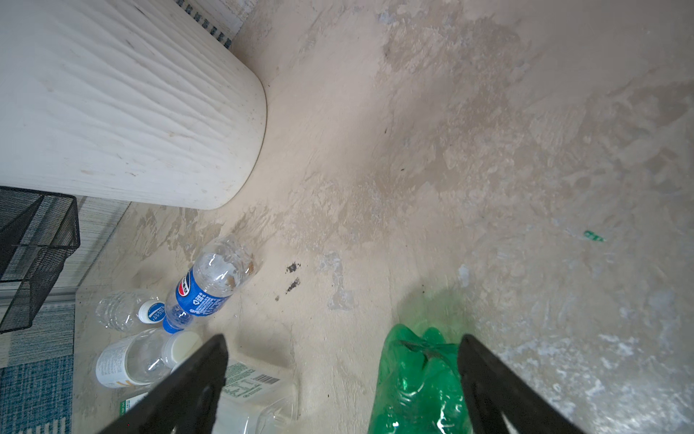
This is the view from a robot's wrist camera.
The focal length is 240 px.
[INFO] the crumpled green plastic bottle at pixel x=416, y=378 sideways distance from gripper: 4 cm to the right.
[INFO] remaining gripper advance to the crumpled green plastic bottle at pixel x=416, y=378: 3 cm.
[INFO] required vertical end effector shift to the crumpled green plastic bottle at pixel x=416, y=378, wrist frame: 7 cm down.
